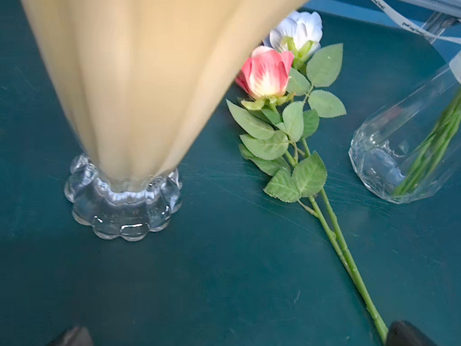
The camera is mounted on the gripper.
(1) If someone behind the camera can't find the amber fluted vase at column 141, row 27, should I say check to the left or right of the white rose at column 298, row 30?
Solution: Left
(2) When packing items in order from the camera's right side to its left side, would the gripper be packed after the white rose at column 298, row 30?
Solution: Yes
(3) Panning which way, right or left, would be sensible if you want the amber fluted vase at column 141, row 27 centred in the shot?
Solution: Left
